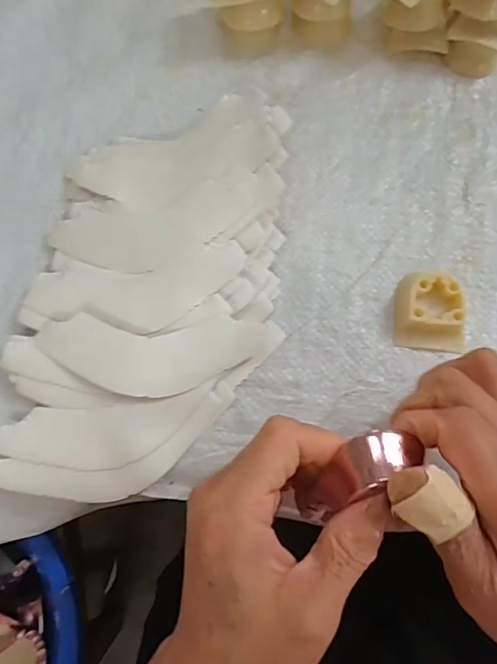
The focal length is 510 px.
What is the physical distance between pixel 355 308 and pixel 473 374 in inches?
3.67

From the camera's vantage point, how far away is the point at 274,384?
27.6 centimetres

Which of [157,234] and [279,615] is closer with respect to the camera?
[279,615]

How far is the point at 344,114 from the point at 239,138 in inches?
3.47

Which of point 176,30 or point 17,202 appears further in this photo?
point 176,30

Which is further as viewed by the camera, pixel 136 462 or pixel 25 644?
pixel 25 644

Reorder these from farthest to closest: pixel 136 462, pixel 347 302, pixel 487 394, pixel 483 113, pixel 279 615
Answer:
pixel 483 113
pixel 347 302
pixel 136 462
pixel 487 394
pixel 279 615

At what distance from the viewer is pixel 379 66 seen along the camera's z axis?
13.11 inches

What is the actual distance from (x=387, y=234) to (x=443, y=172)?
5.5 cm

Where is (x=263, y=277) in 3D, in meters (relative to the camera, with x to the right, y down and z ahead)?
(0.008, -0.031, 0.287)

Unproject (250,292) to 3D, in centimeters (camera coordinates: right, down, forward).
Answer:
(0.1, -2.2, 28.0)

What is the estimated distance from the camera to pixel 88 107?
0.326 metres

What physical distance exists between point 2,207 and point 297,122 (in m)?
0.188

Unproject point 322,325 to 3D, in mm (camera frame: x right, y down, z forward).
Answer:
(42, -4, 287)

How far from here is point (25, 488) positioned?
0.835 feet

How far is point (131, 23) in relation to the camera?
1.121ft

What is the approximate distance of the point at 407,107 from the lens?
327mm

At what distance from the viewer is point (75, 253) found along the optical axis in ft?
0.944

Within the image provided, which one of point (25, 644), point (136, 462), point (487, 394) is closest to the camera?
point (487, 394)

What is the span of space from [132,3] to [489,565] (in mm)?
384

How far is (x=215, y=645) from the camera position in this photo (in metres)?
0.177

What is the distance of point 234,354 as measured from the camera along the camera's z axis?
0.272 metres

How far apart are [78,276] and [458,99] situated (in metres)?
0.263
